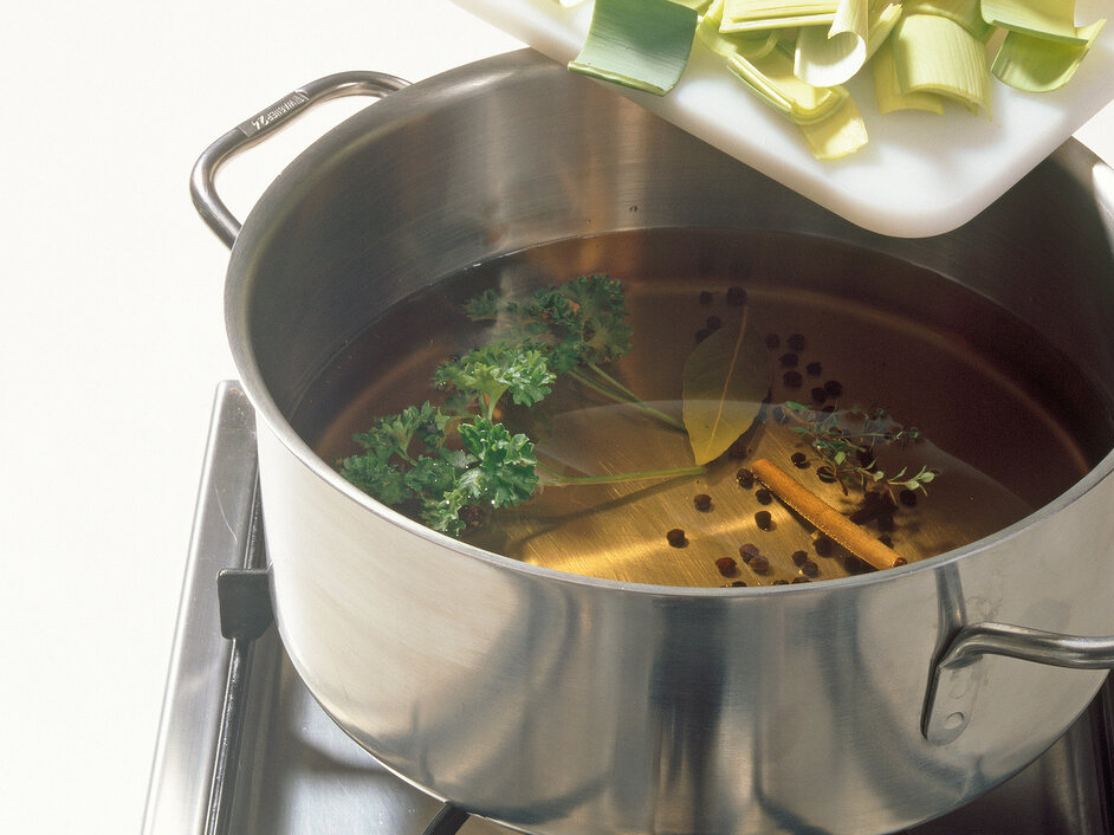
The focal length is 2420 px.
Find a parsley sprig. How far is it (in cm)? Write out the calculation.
Position in the image: (480, 397)
Edge pixels: (387, 505), (623, 297)
Apparent size = √((623 − 387)² + (505 − 297)²) = 315 px
Physical size ≈ 8.8 cm
Distance from the camera = focal length × physical size ÷ apparent size = 2420 × 8.8 ÷ 315 = 67.6 cm
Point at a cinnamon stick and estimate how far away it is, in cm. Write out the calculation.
Position in the image: (824, 516)
Edge pixels: (751, 463), (896, 567)
Apparent size = √((896 − 751)² + (567 − 463)²) = 178 px
Physical size ≈ 4.9 cm
Distance from the camera = focal length × physical size ÷ apparent size = 2420 × 4.9 ÷ 178 = 66.6 cm
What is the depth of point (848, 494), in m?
0.67
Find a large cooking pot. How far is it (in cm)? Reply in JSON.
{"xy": [646, 652], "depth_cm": 52.7}
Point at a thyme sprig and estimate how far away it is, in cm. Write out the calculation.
Position in the image: (857, 448)
Edge pixels: (785, 408), (927, 484)
Apparent size = √((927 − 785)² + (484 − 408)²) = 161 px
Physical size ≈ 4.5 cm
Distance from the camera = focal length × physical size ÷ apparent size = 2420 × 4.5 ÷ 161 = 67.6 cm
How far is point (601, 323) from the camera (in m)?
0.71
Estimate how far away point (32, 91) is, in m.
0.87
